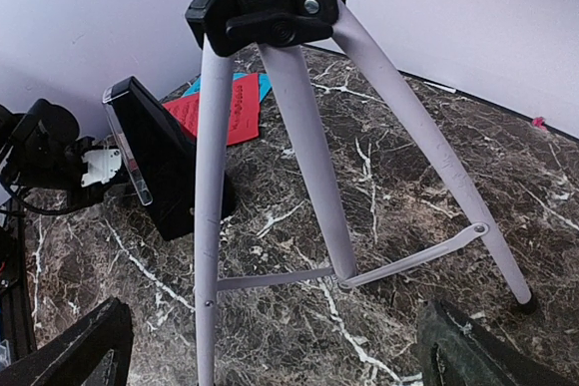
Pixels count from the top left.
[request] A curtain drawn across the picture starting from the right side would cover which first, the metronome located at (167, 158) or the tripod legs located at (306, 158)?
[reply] the tripod legs
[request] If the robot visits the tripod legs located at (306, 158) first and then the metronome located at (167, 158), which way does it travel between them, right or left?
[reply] left
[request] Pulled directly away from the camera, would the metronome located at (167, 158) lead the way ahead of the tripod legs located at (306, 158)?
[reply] yes
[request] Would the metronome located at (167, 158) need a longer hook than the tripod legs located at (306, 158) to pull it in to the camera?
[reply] yes
